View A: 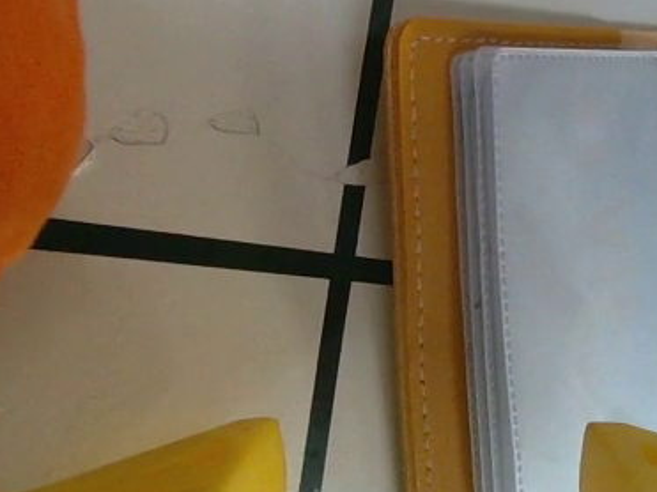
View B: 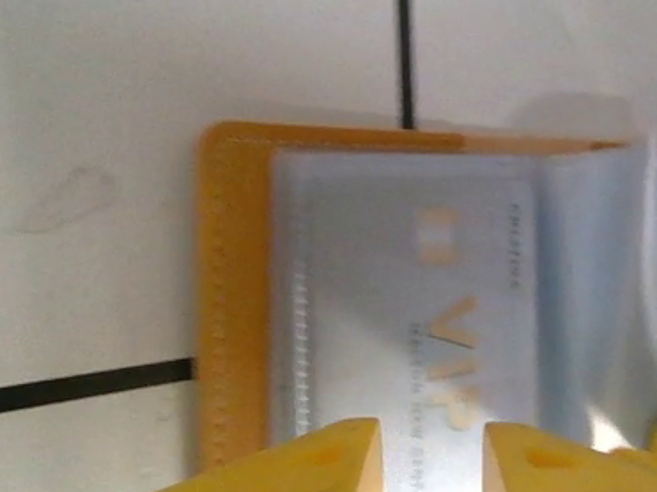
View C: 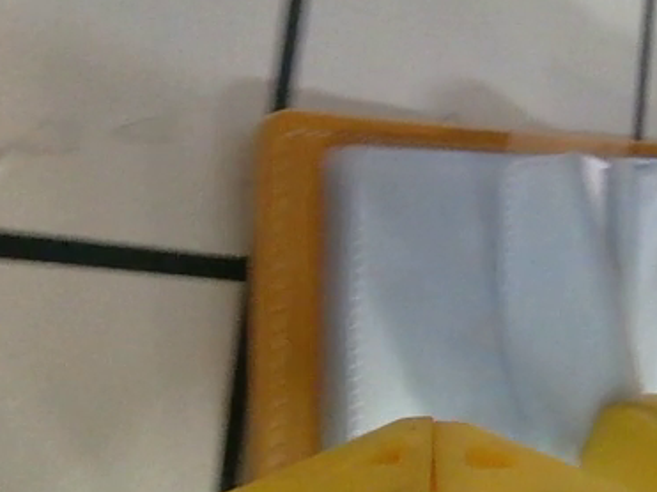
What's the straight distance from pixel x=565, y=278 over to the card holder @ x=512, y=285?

approximately 0.015m

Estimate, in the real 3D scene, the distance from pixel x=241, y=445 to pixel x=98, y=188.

approximately 0.046m

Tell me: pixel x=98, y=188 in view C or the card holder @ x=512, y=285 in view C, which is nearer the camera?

pixel x=98, y=188 in view C

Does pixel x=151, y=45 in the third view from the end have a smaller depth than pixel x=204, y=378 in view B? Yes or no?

yes

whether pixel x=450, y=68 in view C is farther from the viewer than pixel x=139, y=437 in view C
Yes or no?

yes

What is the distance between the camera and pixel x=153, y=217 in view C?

approximately 0.107m

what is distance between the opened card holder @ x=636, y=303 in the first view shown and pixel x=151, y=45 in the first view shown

approximately 0.100m

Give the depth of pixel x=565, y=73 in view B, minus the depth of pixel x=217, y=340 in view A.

0.065m

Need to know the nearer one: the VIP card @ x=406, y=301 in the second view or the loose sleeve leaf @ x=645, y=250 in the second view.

the VIP card

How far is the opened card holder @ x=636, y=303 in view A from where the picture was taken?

approximately 0.133m

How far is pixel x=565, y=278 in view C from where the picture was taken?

approximately 0.143m

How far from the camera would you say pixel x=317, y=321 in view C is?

approximately 0.116m

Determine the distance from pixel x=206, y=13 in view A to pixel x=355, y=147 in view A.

approximately 0.030m

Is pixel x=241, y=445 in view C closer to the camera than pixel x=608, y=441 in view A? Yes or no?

no

